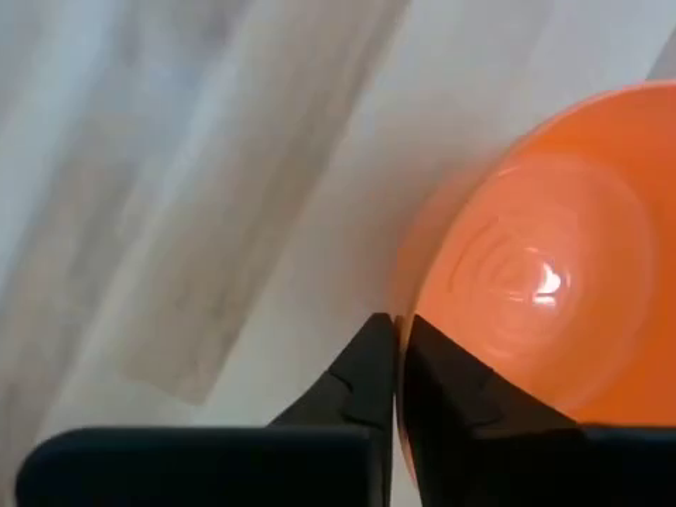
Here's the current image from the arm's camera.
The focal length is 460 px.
[request] Tell me the distance from the viewpoint to the orange bowl @ <606, 254>. Give it in cm. No need to be exact.
[reply] 14 centimetres
[request] Please tell me the depth of the spot at <116, 417> as seen from the camera. Give it in cm. No need to be exact.
[reply] 16 centimetres
[request] Estimate the camera's range to the spot at <542, 368>. Give it in cm. No need to be exact.
[reply] 15 centimetres
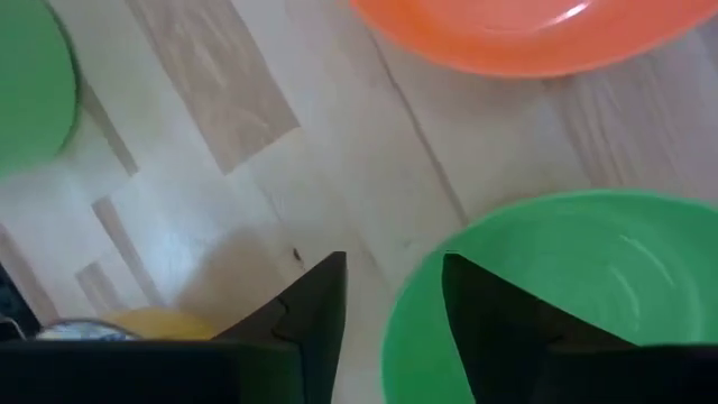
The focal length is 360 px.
[request] Tell me the distance from the viewpoint to the green bowl @ <560, 293>. Give it in cm. No need to be exact.
[reply] 13 centimetres
[request] Please tell me the depth of the spot at <244, 283> as seen from the camera. Give it in cm. No need to be exact.
[reply] 18 centimetres
[request] Estimate the camera's range to the spot at <128, 173>. Give it in cm. No need to be exact.
[reply] 19 centimetres
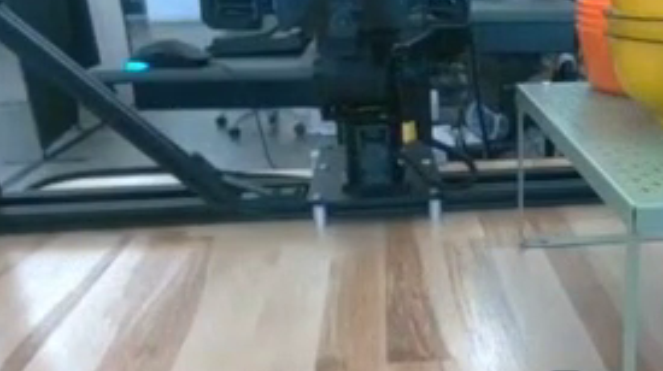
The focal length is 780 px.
[request] Tell me the distance from the viewpoint to the spot at <172, 254>. Give it in cm. No need to be exact.
[reply] 70 centimetres
[request] Please tell me the depth of the spot at <362, 128> as seen from the camera. Give it in cm. No need to be exact.
[reply] 74 centimetres
[request] Estimate the camera's range to the spot at <575, 205>. Give it in cm. No need to be exact.
[reply] 73 centimetres
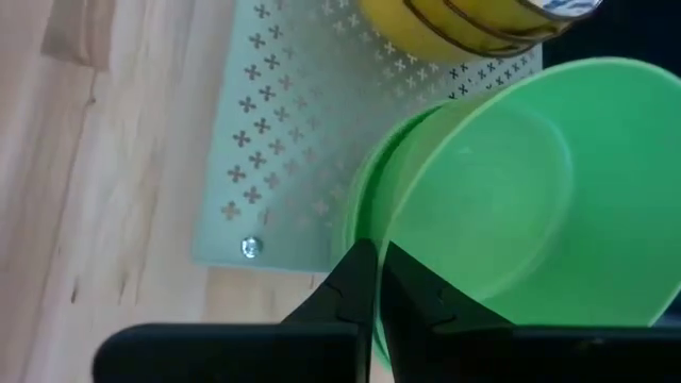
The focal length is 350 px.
[request] Tell me the distance from the viewpoint to the top green bowl @ <532, 192>. Give it in cm. No need to be exact.
[reply] 16 centimetres
[request] Please tell me the depth of the spot at <352, 287> as seen from the camera. Give it in cm. No need to be exact.
[reply] 7 centimetres
[request] Estimate the camera's range to the spot at <387, 319>. Give it in cm. No need to be exact.
[reply] 9 centimetres
